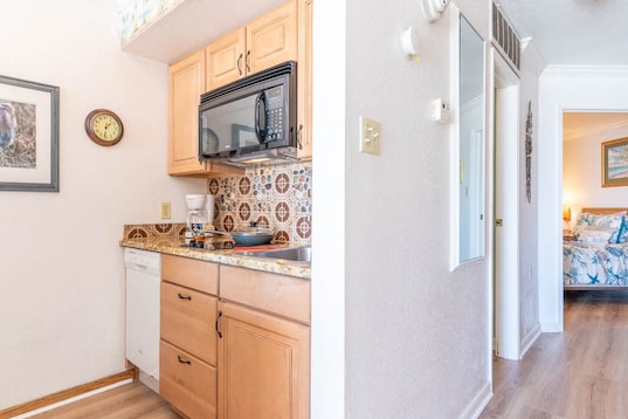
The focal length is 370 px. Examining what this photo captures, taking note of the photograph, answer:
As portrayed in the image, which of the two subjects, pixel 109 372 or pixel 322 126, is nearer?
pixel 322 126

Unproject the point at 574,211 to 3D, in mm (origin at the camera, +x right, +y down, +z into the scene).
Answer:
(4220, 26, 6296)

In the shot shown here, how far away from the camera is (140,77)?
89.2 inches

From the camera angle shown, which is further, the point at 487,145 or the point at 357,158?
the point at 487,145

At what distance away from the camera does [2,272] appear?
1737mm

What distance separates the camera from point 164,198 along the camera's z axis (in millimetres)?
2404

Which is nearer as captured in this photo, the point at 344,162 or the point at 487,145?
the point at 344,162

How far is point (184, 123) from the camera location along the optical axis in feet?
7.46

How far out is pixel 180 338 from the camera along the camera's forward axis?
1.71 meters

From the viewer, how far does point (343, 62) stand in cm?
104

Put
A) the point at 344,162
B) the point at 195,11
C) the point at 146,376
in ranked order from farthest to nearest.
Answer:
the point at 146,376 → the point at 195,11 → the point at 344,162

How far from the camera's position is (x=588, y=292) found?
4872mm

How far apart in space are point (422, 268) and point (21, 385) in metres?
2.04

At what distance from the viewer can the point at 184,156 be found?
7.47ft

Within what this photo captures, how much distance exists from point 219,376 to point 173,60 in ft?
6.28

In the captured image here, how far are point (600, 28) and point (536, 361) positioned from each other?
89.6 inches

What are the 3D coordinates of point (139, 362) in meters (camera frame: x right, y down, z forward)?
(-0.99, 0.87, 2.05)

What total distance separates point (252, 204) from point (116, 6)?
1.42 metres

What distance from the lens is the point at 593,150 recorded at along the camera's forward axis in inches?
241

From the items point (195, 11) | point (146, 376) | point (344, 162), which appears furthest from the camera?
point (146, 376)

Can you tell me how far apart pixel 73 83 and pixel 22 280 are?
108cm

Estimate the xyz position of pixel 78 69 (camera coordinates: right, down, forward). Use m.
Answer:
(-1.32, -0.78, 1.99)

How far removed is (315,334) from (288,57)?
1217mm
